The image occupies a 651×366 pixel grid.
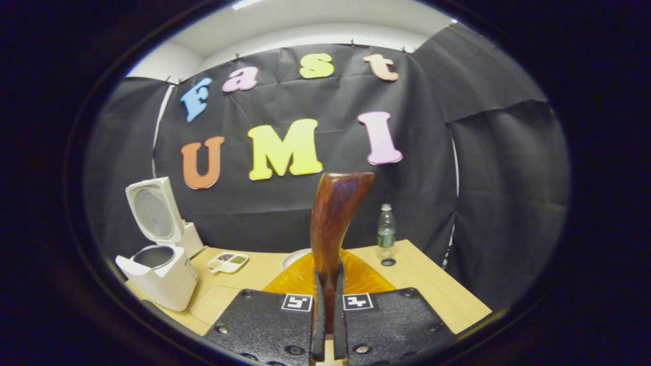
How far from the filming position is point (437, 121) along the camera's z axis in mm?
688

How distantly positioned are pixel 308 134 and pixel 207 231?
773 mm

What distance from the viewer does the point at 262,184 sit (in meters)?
0.707

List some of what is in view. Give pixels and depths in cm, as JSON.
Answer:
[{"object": "small dish", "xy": [227, 262], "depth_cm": 50.5}, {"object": "brown wooden spoon", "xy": [333, 219], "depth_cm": 8.2}, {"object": "plastic bottle", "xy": [387, 231], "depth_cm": 49.1}]

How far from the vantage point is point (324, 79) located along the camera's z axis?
2.257 ft

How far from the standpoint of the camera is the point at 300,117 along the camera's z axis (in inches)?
27.85

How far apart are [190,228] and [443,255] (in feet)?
4.695

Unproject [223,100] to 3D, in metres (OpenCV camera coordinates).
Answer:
(-0.569, -0.541, 0.655)

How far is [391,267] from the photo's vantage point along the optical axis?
0.440 m

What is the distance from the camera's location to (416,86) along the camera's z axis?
68.2 centimetres

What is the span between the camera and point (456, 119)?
584 millimetres

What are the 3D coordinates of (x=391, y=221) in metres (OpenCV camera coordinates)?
(0.212, 0.127, 0.494)

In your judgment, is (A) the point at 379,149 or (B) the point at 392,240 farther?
(A) the point at 379,149

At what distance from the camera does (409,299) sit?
0.177 feet

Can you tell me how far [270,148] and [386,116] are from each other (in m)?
0.579

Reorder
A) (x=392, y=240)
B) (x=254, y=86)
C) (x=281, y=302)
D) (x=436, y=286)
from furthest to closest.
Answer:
(x=254, y=86) > (x=392, y=240) > (x=436, y=286) > (x=281, y=302)

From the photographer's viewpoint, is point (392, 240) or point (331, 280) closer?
point (331, 280)

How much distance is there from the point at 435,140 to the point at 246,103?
101.0 centimetres
